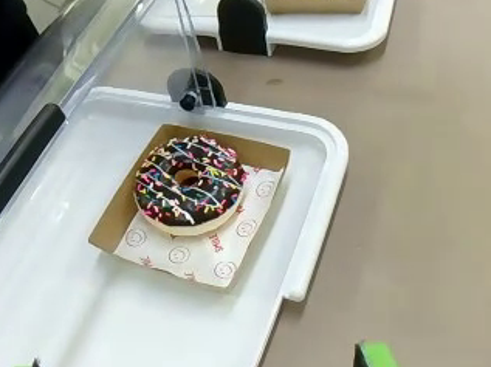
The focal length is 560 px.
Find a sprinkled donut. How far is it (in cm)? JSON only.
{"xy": [189, 180], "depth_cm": 47.0}
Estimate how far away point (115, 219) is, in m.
0.47
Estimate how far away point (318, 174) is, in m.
0.47
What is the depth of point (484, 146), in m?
0.48
